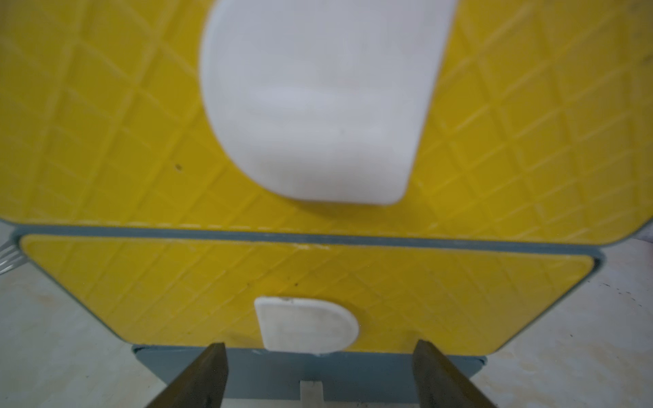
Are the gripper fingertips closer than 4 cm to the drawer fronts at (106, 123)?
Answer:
No
